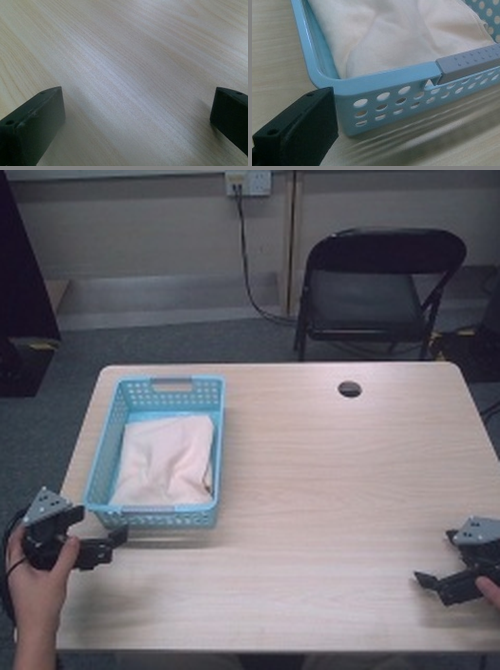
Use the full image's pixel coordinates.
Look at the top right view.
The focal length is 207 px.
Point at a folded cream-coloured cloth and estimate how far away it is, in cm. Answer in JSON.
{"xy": [395, 20], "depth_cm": 20.1}
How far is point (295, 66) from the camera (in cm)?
20.6
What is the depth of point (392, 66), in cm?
18.0
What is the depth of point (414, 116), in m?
0.19
